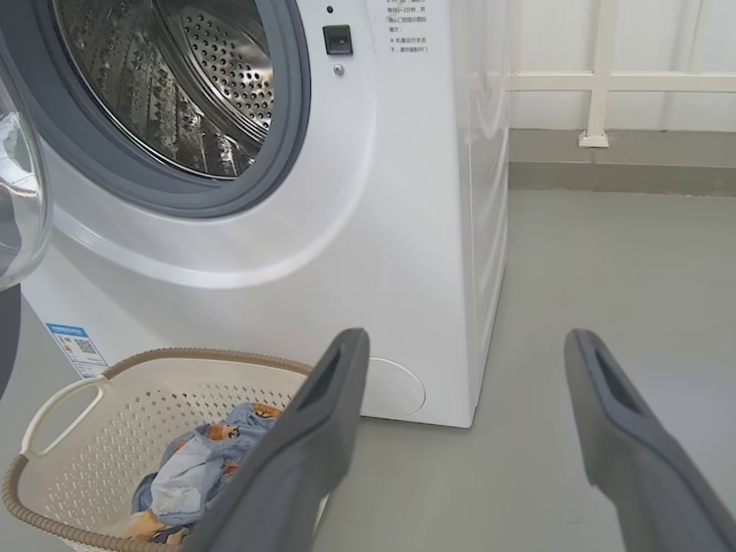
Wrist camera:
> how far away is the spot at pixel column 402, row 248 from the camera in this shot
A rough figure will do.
About 45 centimetres.
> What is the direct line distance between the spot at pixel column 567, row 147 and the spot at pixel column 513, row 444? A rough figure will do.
About 81 centimetres.
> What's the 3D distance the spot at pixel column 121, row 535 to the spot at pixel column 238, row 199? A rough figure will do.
About 35 centimetres.
